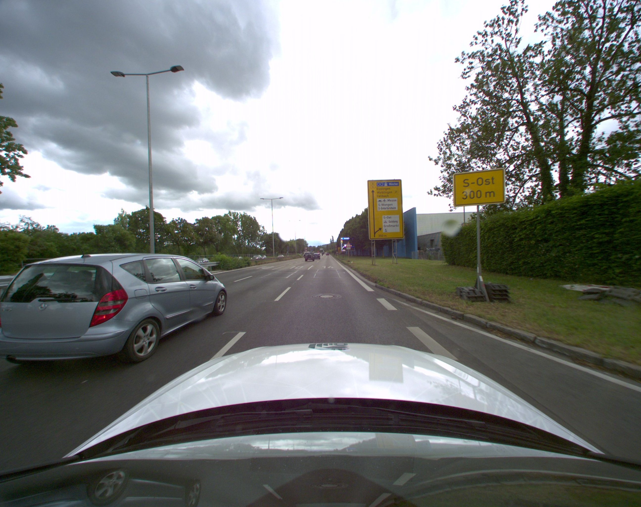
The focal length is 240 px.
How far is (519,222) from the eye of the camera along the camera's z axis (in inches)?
405

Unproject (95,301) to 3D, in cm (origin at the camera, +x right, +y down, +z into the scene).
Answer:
(-270, 58, 282)

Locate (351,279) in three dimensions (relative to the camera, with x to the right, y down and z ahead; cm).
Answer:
(150, 153, 1376)

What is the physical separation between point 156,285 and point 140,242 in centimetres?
5299

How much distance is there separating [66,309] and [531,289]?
1028 centimetres

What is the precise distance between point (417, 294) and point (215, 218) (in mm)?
73061

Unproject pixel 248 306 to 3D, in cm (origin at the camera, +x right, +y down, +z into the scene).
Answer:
(-221, 155, 692)

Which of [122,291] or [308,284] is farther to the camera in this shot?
[308,284]

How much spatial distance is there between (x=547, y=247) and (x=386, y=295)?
6.50 meters

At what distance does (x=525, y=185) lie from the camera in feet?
59.4

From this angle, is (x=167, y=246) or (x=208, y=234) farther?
(x=208, y=234)

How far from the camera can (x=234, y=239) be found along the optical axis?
76022 millimetres

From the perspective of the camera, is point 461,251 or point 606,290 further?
point 461,251

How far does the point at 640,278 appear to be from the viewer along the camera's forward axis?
6.50 meters

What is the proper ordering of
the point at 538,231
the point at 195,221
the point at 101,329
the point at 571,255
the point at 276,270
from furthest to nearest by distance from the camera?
the point at 195,221, the point at 276,270, the point at 538,231, the point at 571,255, the point at 101,329

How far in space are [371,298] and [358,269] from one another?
11.5 metres

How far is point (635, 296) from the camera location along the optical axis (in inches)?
208

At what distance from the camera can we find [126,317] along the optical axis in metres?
3.16

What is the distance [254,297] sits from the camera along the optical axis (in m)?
8.30

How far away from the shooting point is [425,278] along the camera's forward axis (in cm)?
1052

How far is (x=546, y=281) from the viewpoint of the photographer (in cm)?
879

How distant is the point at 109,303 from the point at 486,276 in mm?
12831

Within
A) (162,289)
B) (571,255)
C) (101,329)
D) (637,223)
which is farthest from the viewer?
(571,255)
